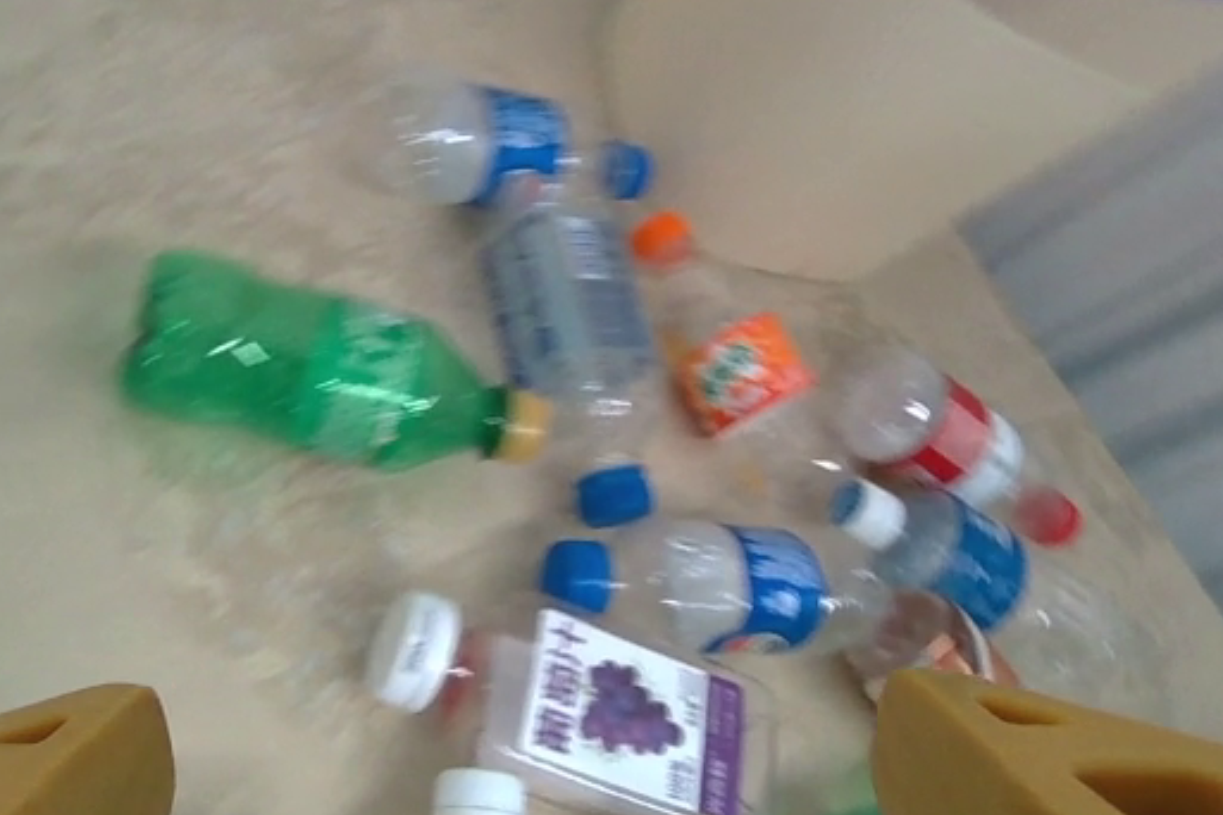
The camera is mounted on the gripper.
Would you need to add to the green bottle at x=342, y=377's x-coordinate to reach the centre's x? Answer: yes
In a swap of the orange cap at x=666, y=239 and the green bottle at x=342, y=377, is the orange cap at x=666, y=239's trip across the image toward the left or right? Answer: left
